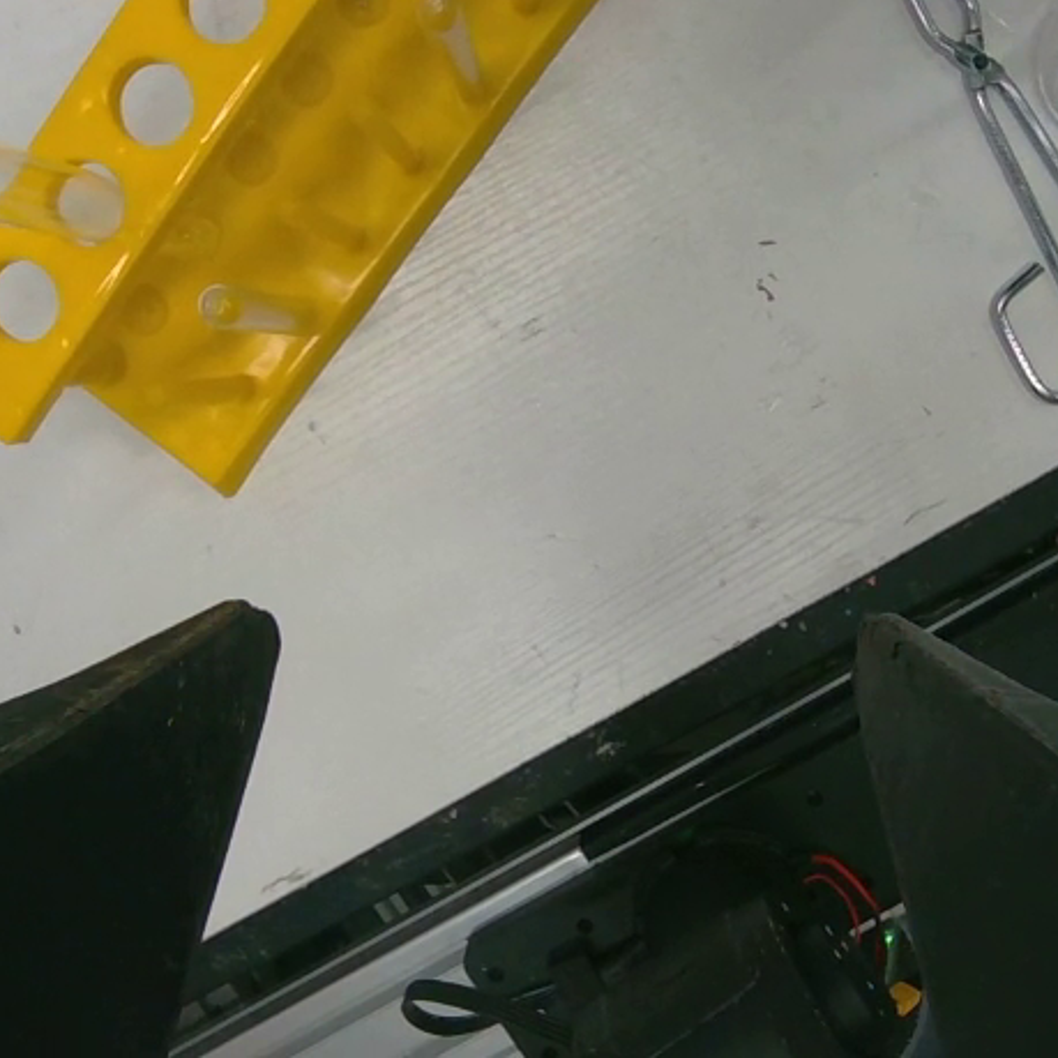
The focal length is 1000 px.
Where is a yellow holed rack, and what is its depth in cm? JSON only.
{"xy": [351, 107], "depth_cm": 32.7}
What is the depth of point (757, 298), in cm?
35.1
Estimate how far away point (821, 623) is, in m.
0.374
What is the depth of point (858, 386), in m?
0.356
